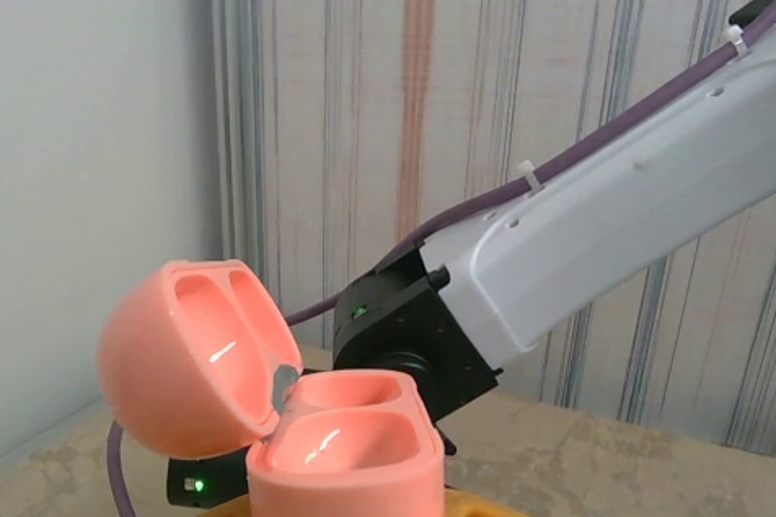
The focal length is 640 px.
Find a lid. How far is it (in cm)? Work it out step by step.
Location: (181, 354)
Edges: (147, 281), (247, 445)
Span in the image = √((247 − 147)² + (445 − 281)²) = 192 px
True span ≈ 2.1 cm
Distance = focal length × true span / span in the image = 640 × 2.1 / 192 = 7.0 cm
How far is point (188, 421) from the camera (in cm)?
6.7
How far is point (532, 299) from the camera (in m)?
0.275
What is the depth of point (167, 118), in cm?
84.2
